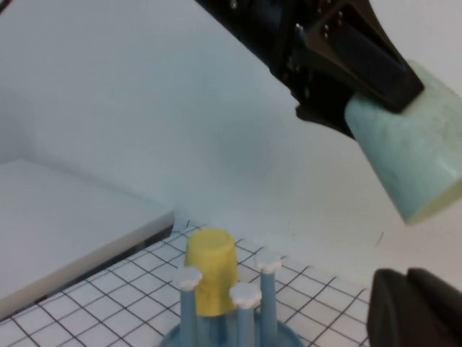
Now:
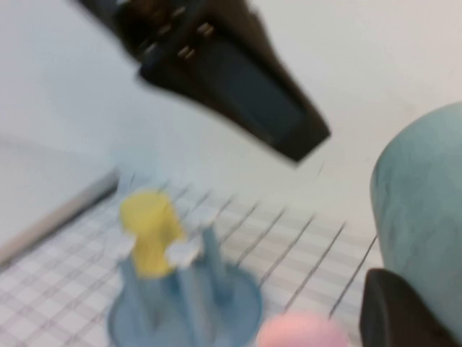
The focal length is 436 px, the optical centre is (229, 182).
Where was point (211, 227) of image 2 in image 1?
[273, 273]
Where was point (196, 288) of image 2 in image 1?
[254, 332]
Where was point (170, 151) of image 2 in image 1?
[226, 203]
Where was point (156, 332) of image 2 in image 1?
out of view
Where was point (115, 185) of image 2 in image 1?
[169, 229]
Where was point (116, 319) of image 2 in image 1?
out of view
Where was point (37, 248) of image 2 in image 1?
[89, 278]
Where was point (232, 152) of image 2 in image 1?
[287, 211]
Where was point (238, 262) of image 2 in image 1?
[286, 320]
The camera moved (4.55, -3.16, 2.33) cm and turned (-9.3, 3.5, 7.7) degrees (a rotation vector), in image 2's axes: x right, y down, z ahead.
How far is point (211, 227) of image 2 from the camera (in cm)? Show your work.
Same point in image 1: (273, 273)
Lens distortion: small
Corrected for the turn = (273, 273) rotated by (9.3, -3.5, -7.7) degrees = (252, 196)
Disparity in x = 252 - 211 = 41 px
Pixels from centre = 252 - 229 = 23 px
Depth = (focal length * move right - pixels from centre * move ahead) / disparity = (436 * 4.55 - 23 * 2.33) / 41 = (1983.8 - 53.59) / 41 = 1930.21 / 41 = 47.1 cm
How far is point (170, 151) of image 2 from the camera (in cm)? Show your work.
Same point in image 1: (226, 203)
Lens distortion: small
Corrected for the turn = (226, 203) rotated by (9.3, -3.5, -7.7) degrees = (197, 134)
Disparity in x = 197 - 170 = 27 px
Pixels from centre = 197 - 229 = -32 px
Depth = (focal length * move right - pixels from centre * move ahead) / disparity = (436 * 4.55 - (-32) * 2.33) / 27 = (1983.8 - (-74.56)) / 27 = 2058.36 / 27 = 76.2 cm
